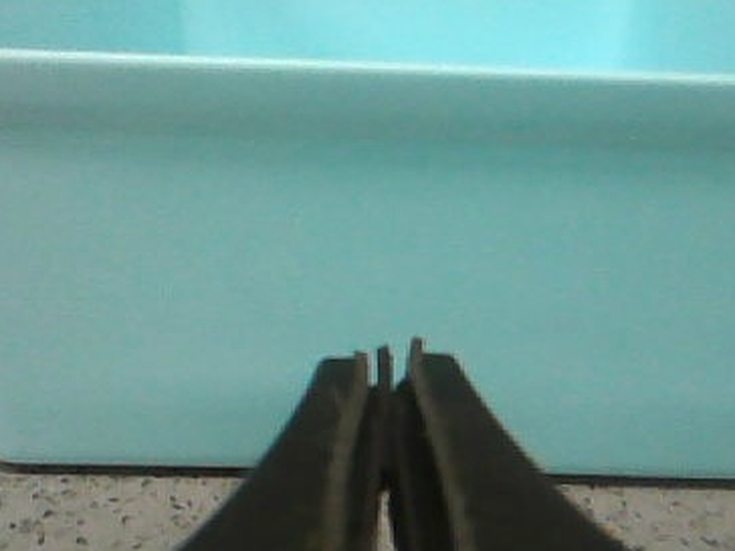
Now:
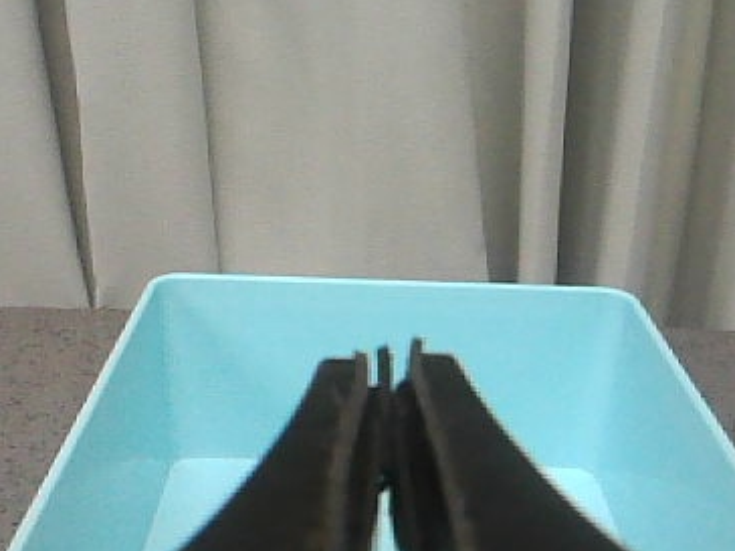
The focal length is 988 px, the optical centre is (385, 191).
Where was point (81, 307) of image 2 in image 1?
out of view
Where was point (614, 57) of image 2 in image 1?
out of view
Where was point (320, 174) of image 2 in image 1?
out of view
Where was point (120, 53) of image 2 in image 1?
out of view
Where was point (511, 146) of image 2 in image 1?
out of view
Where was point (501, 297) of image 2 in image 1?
out of view
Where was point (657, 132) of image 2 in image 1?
out of view
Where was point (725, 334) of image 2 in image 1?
out of view
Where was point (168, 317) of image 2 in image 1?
out of view
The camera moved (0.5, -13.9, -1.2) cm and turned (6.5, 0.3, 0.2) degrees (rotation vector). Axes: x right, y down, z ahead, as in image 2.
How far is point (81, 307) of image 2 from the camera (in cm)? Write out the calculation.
Same point in image 1: out of view, so can't triangulate
Depth ≈ 68.9 cm
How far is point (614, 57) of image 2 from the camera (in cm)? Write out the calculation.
Same point in image 1: out of view, so can't triangulate
Depth ≈ 66.1 cm
